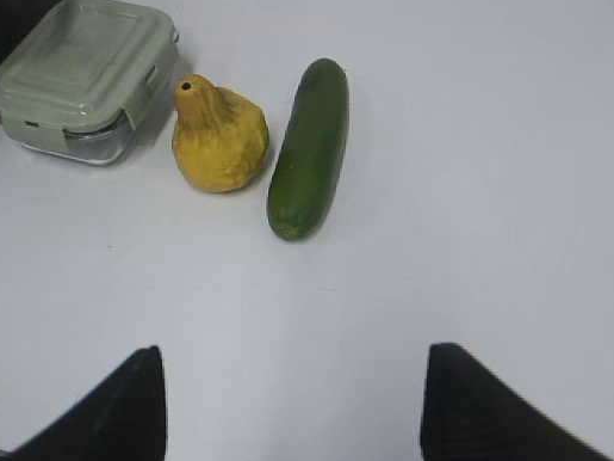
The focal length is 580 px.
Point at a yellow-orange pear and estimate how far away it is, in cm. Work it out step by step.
Location: (221, 133)
Endpoints: (216, 192), (224, 87)
Apparent size = sqrt((224 - 216)^2 + (192 - 87)^2) = 105 px
True size: about 7.1 cm
Depth = focal length * true size / apparent size = 580 * 7.1 / 105 = 39.2 cm
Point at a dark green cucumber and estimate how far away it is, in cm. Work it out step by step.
Location: (309, 145)
Endpoints: (282, 142), (342, 159)
Apparent size = sqrt((342 - 282)^2 + (159 - 142)^2) = 62 px
True size: about 4.5 cm
Depth = focal length * true size / apparent size = 580 * 4.5 / 62 = 42.1 cm
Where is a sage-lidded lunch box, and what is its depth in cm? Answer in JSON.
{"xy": [81, 74], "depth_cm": 40.8}
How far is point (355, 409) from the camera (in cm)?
33.8
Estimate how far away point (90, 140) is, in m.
0.398
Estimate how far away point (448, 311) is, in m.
0.376
